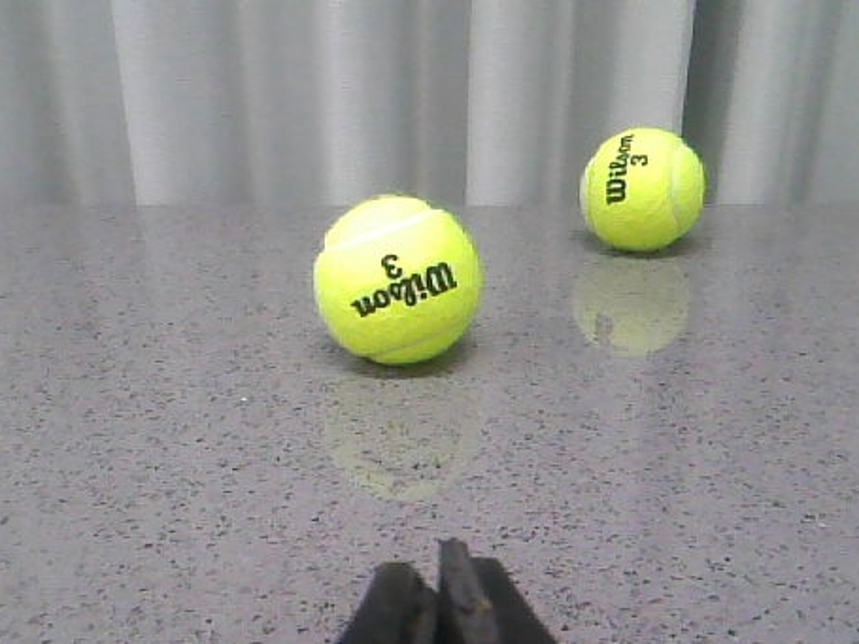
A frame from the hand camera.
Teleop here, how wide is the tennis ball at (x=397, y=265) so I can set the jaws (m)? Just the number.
0.064

